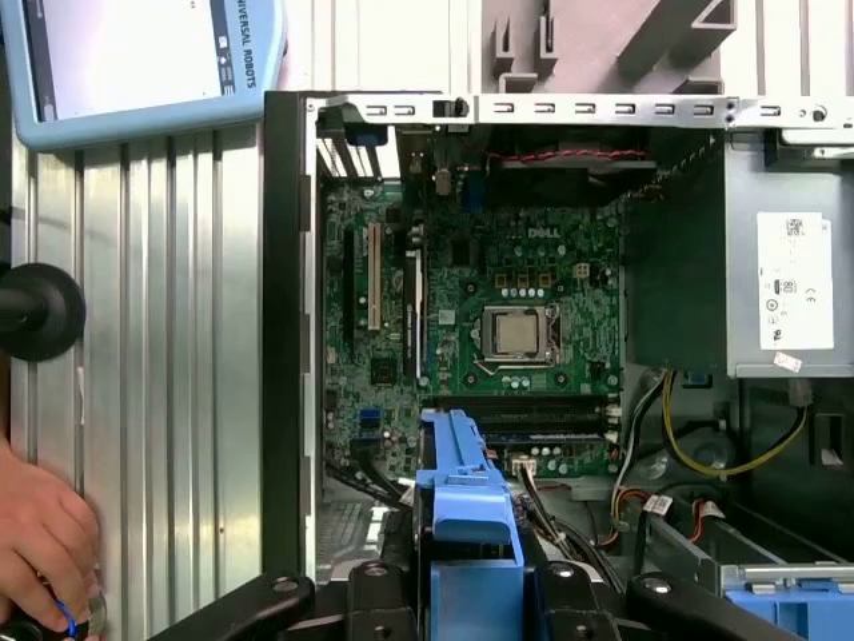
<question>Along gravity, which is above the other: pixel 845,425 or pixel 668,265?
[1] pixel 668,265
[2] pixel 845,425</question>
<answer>[2] pixel 845,425</answer>
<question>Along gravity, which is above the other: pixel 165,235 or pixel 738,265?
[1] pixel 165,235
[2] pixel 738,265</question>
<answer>[2] pixel 738,265</answer>
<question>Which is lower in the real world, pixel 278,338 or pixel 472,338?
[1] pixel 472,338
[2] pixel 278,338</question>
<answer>[1] pixel 472,338</answer>
